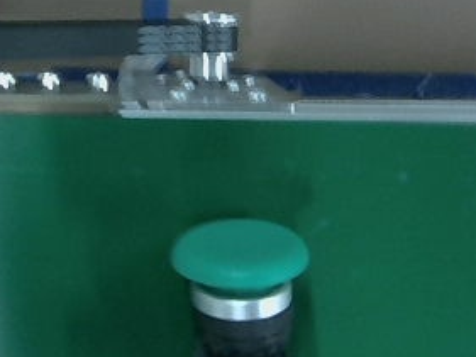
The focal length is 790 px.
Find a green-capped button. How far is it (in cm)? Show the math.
Position in the image: (241, 256)
Opposite edges: (171, 256), (309, 256)
Apparent size = 309 − 171 = 138 px
Actual size ≈ 4.3 cm
Depth = focal length × actual size / apparent size = 790 × 4.3 / 138 = 24.6 cm
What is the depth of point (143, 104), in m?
0.24
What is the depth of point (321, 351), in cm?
25.4
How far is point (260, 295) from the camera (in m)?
0.24
